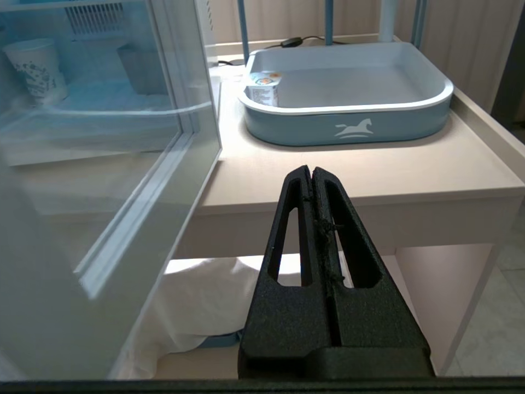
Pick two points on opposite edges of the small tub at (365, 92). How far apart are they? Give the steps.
Real size: about 32.6 cm
Opposite edges: (240, 99), (452, 88)
Size in pixels = sqrt((452 - 240)^2 + (99 - 88)^2) = 212 px
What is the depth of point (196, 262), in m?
0.698
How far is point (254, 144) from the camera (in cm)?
54.7
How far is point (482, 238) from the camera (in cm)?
49.9
